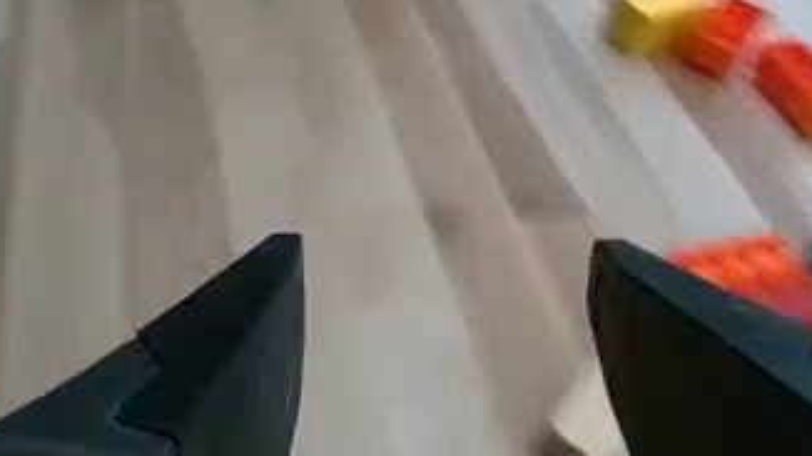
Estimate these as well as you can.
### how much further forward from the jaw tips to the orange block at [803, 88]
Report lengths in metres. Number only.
0.34

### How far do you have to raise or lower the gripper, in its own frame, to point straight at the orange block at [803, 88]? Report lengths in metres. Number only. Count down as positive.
0.09

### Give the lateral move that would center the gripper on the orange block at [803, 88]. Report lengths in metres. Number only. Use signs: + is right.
0.23

